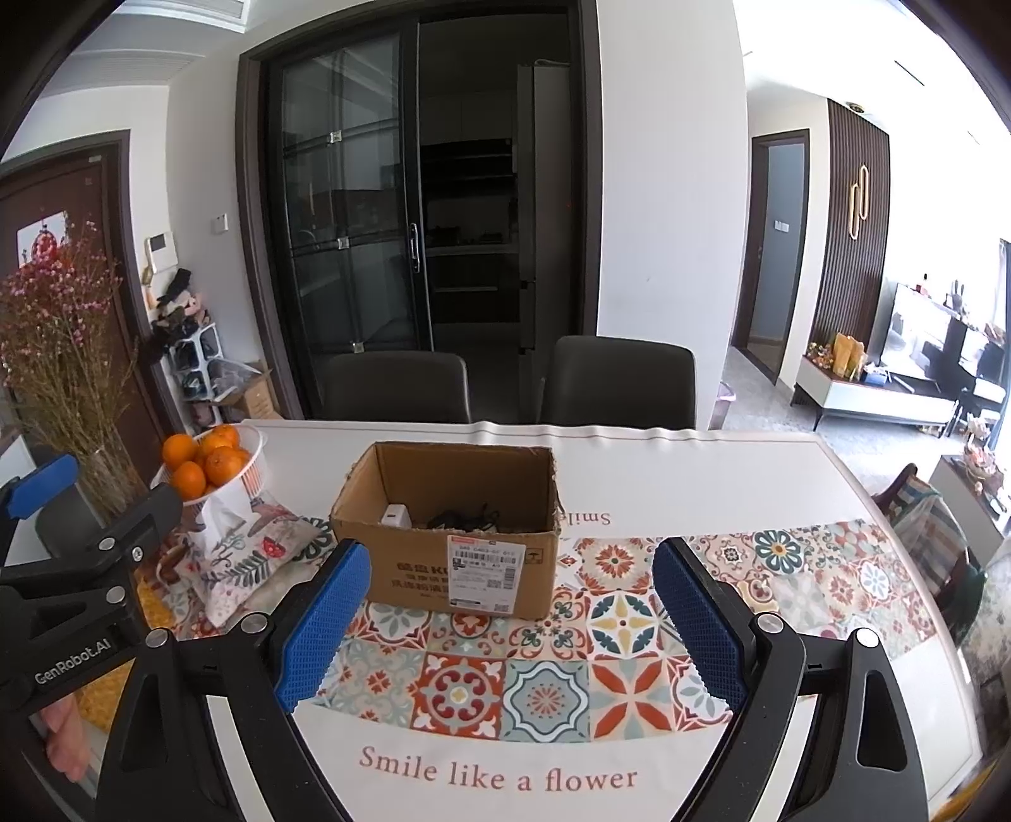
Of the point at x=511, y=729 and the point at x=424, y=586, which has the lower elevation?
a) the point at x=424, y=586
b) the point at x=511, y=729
b
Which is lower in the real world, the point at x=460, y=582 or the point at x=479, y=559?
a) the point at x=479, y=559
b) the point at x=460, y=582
b
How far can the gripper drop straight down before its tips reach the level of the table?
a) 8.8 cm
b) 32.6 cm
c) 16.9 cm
b
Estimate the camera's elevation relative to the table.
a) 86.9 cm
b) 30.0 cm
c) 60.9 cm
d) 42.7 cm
d
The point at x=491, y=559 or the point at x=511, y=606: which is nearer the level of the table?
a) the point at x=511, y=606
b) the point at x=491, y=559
a
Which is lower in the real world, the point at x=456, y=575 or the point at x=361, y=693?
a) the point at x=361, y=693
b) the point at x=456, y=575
a
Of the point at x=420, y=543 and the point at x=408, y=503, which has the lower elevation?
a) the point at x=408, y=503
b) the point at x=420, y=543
a
